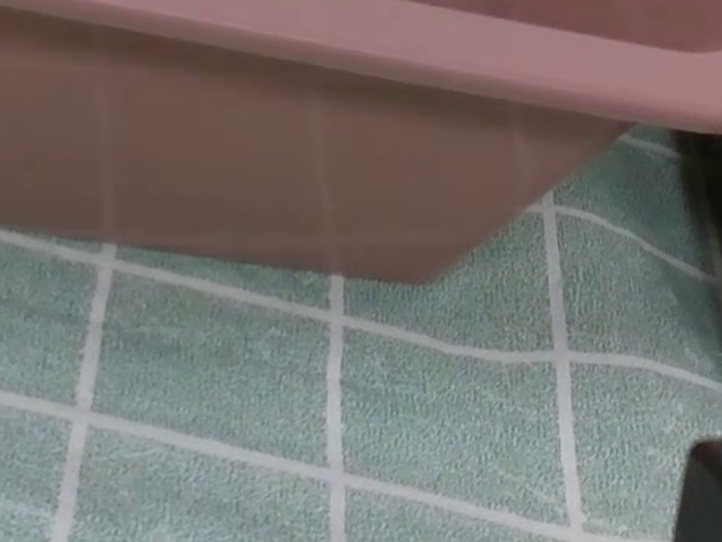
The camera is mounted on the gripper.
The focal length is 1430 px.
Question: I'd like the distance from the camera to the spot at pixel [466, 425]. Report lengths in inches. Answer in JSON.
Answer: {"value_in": 11.1}

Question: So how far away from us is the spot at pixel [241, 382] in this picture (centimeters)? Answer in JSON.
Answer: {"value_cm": 26.8}

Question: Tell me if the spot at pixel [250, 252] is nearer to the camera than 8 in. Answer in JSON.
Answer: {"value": false}

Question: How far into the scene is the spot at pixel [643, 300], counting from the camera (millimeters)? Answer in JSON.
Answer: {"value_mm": 325}

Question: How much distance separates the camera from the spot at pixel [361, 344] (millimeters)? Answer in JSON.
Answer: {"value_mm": 286}

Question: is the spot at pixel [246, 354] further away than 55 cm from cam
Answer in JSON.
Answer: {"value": false}

